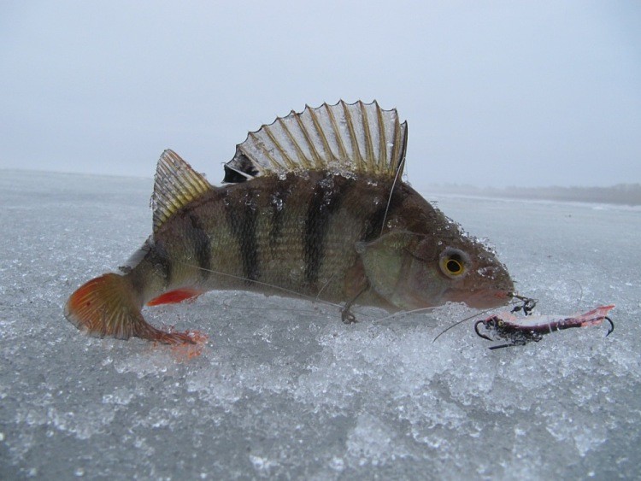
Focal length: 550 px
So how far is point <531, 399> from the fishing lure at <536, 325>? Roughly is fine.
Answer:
About 4 cm, straight-line.
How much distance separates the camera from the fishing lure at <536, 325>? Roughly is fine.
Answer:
Looks like 25 cm.
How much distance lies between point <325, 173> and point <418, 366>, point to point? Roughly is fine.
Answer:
Around 12 cm.
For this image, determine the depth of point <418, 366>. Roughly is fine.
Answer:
Its depth is about 24 cm.
